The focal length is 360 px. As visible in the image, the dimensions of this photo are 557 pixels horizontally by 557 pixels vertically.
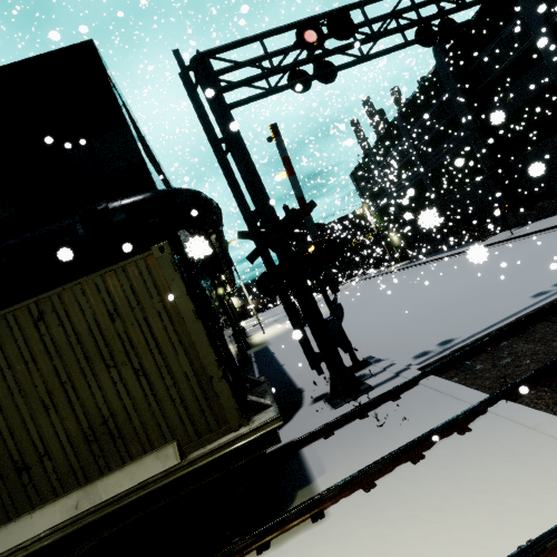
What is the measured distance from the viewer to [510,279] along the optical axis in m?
13.6

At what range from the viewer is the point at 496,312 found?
1039 cm

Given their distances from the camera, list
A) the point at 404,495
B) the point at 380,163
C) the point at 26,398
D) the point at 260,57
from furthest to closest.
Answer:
the point at 380,163, the point at 260,57, the point at 26,398, the point at 404,495

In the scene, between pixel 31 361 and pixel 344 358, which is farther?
pixel 344 358

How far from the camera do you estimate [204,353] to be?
185 inches

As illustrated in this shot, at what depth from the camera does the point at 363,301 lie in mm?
27660

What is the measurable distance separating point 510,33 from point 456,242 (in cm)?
1808

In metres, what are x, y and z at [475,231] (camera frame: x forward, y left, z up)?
(32.96, -18.57, 4.44)

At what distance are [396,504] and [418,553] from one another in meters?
0.79

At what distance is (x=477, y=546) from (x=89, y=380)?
15.1 feet

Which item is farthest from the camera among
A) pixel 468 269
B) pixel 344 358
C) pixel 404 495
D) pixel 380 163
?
pixel 380 163

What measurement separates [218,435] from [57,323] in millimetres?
2506

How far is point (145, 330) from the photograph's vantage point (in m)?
4.69

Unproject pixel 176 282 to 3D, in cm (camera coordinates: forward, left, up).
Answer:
(474, 133, -6)

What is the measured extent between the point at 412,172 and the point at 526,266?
26.8m

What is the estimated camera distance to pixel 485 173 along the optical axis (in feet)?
94.8

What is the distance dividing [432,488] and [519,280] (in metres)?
11.5

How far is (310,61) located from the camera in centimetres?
871

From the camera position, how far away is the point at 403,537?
362cm

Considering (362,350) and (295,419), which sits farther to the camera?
(362,350)

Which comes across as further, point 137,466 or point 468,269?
point 468,269

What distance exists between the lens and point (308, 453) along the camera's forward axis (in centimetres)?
642

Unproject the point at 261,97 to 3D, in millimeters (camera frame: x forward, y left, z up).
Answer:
(9319, 424, 4657)
